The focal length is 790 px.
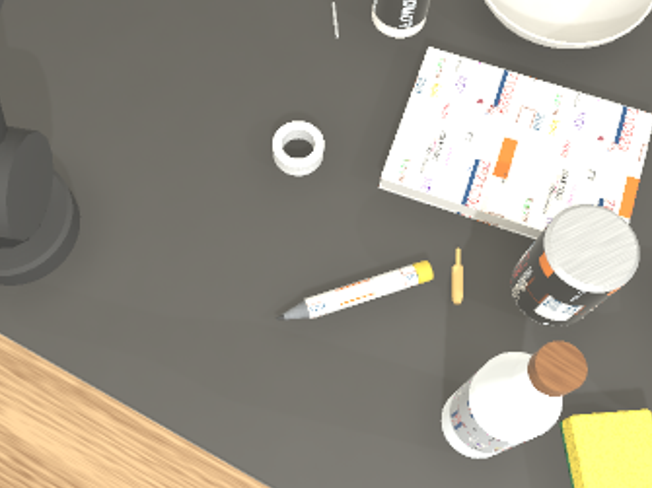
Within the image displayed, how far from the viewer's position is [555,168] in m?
0.746

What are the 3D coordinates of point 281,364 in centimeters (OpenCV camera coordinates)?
(-4.0, 10.7, 69.3)

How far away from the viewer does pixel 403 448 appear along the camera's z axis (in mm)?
671

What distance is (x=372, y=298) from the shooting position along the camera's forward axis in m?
0.707

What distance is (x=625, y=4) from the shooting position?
0.820 metres

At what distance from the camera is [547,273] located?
0.631m

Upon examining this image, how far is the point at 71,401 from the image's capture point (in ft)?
5.057

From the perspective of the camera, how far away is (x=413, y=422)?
26.73 inches

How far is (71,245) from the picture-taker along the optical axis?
2.340ft

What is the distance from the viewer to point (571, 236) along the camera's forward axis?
0.626 metres
